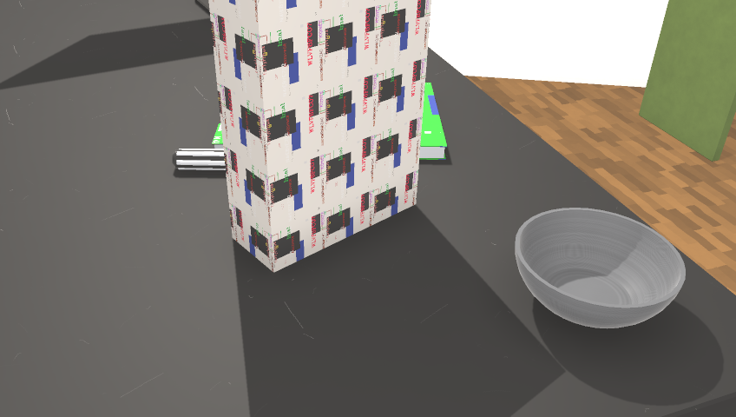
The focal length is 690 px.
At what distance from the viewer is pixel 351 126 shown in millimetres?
523

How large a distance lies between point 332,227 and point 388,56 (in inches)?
5.56

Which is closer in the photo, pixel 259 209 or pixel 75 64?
pixel 259 209

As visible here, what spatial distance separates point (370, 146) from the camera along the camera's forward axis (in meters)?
0.547

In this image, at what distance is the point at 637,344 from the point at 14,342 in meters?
0.425

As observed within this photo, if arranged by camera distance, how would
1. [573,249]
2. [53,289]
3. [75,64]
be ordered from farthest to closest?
[75,64], [573,249], [53,289]

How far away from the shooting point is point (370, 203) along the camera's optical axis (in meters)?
0.578

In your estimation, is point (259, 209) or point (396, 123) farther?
point (396, 123)

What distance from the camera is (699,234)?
221.9 cm

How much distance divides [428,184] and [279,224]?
185mm

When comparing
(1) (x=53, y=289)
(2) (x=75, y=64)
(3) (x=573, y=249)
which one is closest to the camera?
(1) (x=53, y=289)

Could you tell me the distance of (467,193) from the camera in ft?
2.104

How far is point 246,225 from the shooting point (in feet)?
1.780

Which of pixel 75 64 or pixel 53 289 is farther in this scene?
pixel 75 64

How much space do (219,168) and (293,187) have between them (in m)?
0.173

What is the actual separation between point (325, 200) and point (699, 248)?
76.50 inches

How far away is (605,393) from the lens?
44.4cm

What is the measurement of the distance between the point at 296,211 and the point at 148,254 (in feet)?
0.421

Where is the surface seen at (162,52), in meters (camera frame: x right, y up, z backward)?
(-0.270, 0.205, -0.914)

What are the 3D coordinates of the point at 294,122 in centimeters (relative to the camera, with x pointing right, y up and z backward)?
(-5.1, 6.0, -48.3)

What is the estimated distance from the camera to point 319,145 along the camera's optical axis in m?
0.509

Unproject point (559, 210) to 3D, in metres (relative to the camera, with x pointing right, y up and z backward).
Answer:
(0.149, -0.002, -0.540)

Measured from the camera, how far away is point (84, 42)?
0.939 metres
